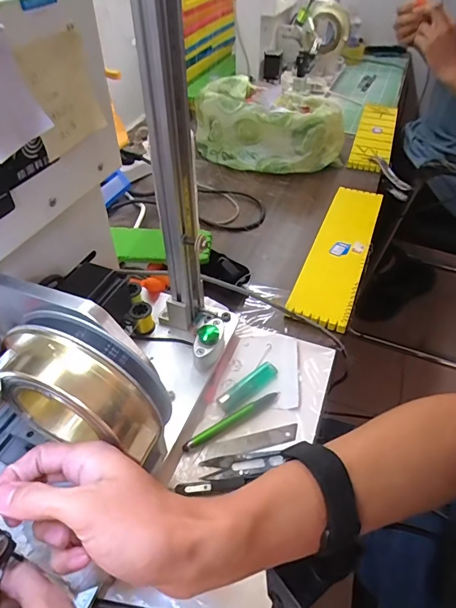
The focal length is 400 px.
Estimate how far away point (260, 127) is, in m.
0.77
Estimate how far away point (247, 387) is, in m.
0.44
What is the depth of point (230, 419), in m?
0.42
